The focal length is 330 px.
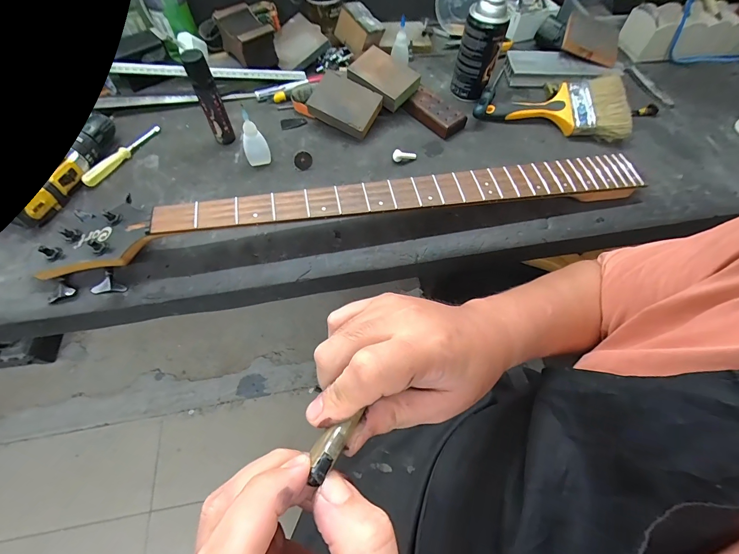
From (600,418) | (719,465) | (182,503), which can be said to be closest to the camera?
(719,465)

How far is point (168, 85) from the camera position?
57.1 centimetres

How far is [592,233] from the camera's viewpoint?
0.46 meters

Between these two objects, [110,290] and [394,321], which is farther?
[110,290]

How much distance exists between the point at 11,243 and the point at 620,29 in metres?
1.06

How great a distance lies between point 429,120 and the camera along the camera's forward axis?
0.54 metres

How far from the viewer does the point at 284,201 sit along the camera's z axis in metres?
0.41

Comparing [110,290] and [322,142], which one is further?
[322,142]

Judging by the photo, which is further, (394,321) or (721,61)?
(721,61)

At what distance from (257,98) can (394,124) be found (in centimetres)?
24.5

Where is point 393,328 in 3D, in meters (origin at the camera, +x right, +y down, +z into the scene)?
(0.013, 0.029, 0.187)

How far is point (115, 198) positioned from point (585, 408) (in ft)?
1.95

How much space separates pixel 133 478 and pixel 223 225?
38.54 inches

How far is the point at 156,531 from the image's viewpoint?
2.927ft

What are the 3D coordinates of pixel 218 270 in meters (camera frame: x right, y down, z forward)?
(-0.186, -0.008, 0.412)

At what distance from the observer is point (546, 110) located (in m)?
0.55

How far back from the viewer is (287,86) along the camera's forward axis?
584 millimetres

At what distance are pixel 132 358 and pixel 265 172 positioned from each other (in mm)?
912

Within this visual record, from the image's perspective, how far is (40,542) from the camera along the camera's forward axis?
2.883ft

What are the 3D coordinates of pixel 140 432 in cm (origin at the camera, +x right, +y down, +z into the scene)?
(-68.7, 46.6, 99.9)

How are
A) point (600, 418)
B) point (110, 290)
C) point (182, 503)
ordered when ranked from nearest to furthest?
point (600, 418), point (110, 290), point (182, 503)

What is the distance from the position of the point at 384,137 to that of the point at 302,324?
763 mm

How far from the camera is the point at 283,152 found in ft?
1.73
